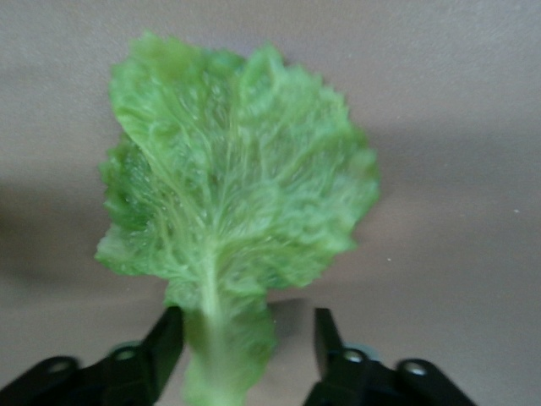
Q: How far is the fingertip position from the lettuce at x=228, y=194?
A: about 7.3cm
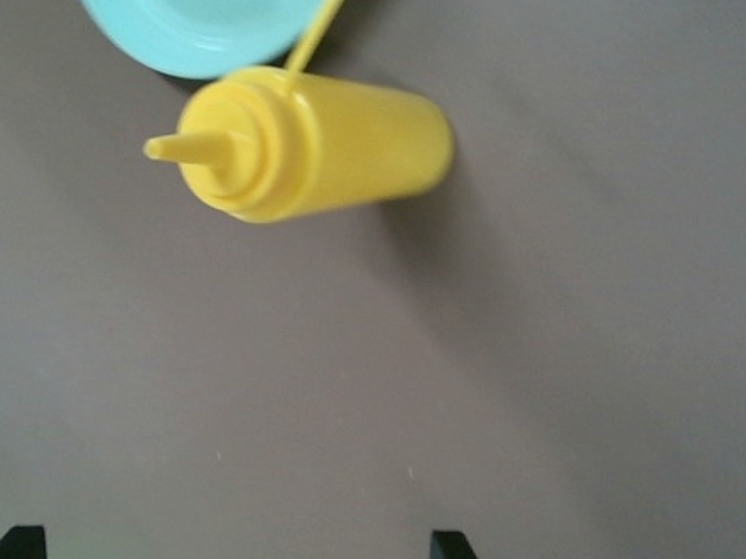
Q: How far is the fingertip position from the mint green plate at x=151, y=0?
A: about 31.2cm
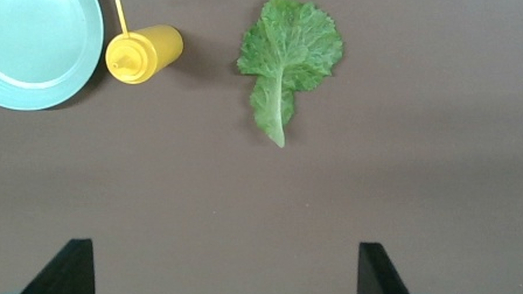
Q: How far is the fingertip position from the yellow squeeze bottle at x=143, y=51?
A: about 27.3cm
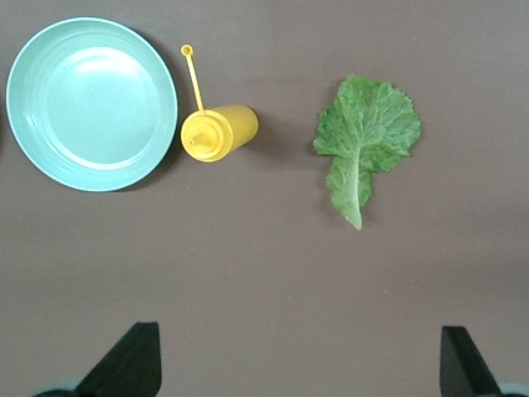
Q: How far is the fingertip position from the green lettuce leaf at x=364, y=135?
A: about 40.1cm
